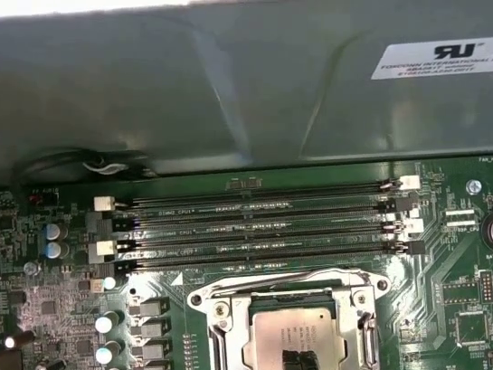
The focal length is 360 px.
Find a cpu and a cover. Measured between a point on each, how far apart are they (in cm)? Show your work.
Cpu: at (291, 336), depth ≈ 17.3 cm
Cover: at (282, 291), depth ≈ 17.6 cm
Difference in the image plane ≈ 2.1 cm
Depth difference = 17.6 - 17.3 = 0.3 cm
Distance = √(difference in the image plane² + depth difference²) = √(2.1² + 0.3²) = 2.1 cm
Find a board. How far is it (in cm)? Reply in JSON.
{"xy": [459, 299], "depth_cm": 18.3}
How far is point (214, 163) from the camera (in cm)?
17.7
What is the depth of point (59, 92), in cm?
8.6
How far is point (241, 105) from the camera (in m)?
0.101
